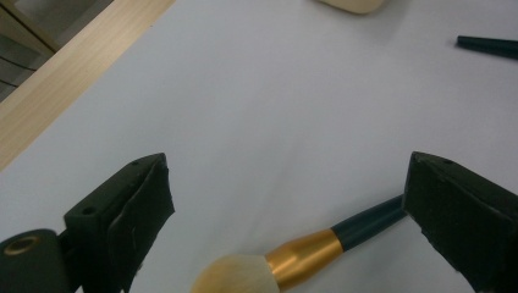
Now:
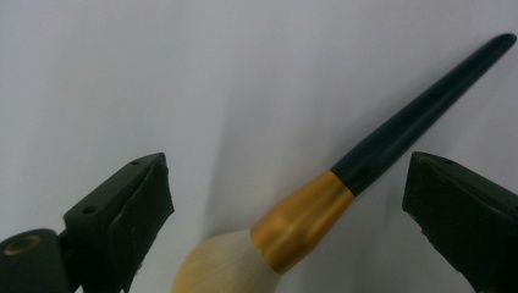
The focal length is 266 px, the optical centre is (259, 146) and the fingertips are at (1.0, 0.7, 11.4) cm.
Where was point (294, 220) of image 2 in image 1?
[298, 253]
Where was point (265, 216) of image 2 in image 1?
[277, 249]
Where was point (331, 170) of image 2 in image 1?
[331, 228]
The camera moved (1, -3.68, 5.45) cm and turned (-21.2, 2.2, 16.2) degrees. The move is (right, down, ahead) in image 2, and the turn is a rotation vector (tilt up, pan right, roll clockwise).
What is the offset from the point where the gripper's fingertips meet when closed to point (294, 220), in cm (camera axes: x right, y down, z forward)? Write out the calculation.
Match in image 1: (298, 253)
Lens distortion: small
Without the rotation = (298, 253) rotated by (21.2, -2.2, -16.2) degrees = (298, 138)
Shift in y = 138 - 220 = -82 px
Pixels from centre = 138 - 146 = -8 px
Depth = (focal length * move down - pixels from centre * move ahead) / shift = (266 * (-3.68) - (-8) * 5.45) / (-82) = (-978.88 - (-43.6)) / (-82) = -935.28 / (-82) = 11.4 cm
Right of the camera = (x - centre x) * depth / focal length = (294 - 259) * 11.4 / 266 = 1.5 cm
Down from the camera = (y - centre y) * depth / focal length = (220 - 146) * 11.4 / 266 = 3.2 cm
From the fingertips = (right, down, depth) - fingertips = (1.5, 3.2, 11.4) - (1.0, 0.7, 11.4) = (0.5, 2.5, 0.0) cm
Is that point where the fingertips would close? no
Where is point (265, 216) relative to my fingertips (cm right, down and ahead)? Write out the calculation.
Match in image 1: (277, 249)
Lens distortion: small
Without the rotation = (277, 249) rotated by (21.2, -2.2, -16.2) degrees = (279, 140)
Shift in y = 140 - 216 = -76 px
Pixels from centre = 140 - 146 = -6 px
Depth = (focal length * move down - pixels from centre * move ahead) / shift = (266 * (-3.68) - (-6) * 5.45) / (-76) = (-978.88 - (-32.7)) / (-76) = -946.18 / (-76) = 12.4 cm
Right of the camera = (x - centre x) * depth / focal length = (265 - 259) * 12.4 / 266 = 0.3 cm
Down from the camera = (y - centre y) * depth / focal length = (216 - 146) * 12.4 / 266 = 3.3 cm
From the fingertips = (right, down, depth) - fingertips = (0.3, 3.3, 12.4) - (1.0, 0.7, 11.4) = (-0.7, 2.6, 1.0) cm
Is that point where the fingertips would close? no
